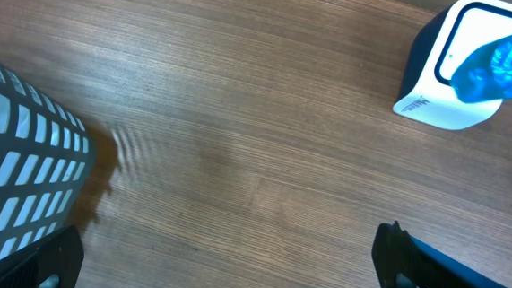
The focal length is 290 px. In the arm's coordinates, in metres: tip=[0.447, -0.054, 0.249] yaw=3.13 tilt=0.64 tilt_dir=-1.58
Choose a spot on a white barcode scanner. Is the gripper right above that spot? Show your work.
White barcode scanner: at (476, 21)
Spot straight below the gripper: (227, 205)
Error right in the picture ≈ 0.254 m
Error up in the picture ≈ 0.187 m
Picture right, in the arm's axes = (cos(yaw), sin(yaw)) = (cos(3.13), sin(3.13)) = (-1.000, 0.012)
Picture up, in the arm's axes = (-sin(yaw), cos(yaw)) = (-0.012, -1.000)
Move = error right × picture right + error up × picture up = 0.254 × (-1.000, 0.012) + 0.187 × (-0.012, -1.000) = (-0.256, -0.184) m
Target = tip + move = (0.447, -0.054) + (-0.256, -0.184) = (0.191, -0.238) m
Length of the move = √((-0.256)² + (-0.184)²) = 0.315 m
Lined up (within 0.02 m)? 0.315 ≥ 0.02, so no
